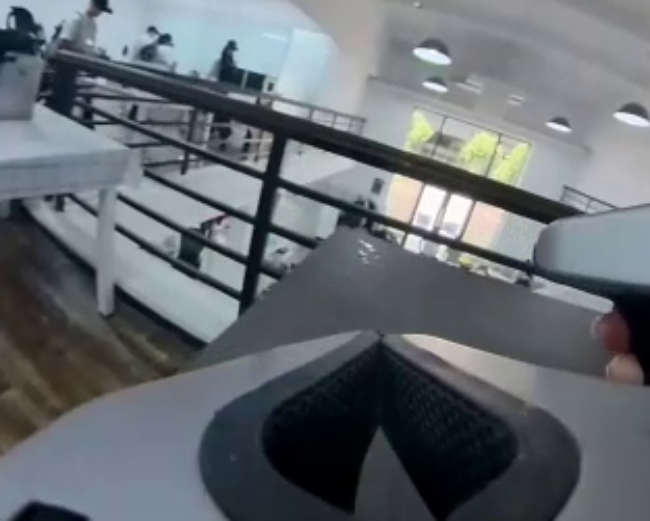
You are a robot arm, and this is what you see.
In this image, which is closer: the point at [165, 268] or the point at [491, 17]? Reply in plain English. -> Going with the point at [165, 268].
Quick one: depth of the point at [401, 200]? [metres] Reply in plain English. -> 7.54 metres.
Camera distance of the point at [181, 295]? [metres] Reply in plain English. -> The point at [181, 295] sits about 1.47 metres away.
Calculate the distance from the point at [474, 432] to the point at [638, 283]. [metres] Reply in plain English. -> The distance is about 0.07 metres.
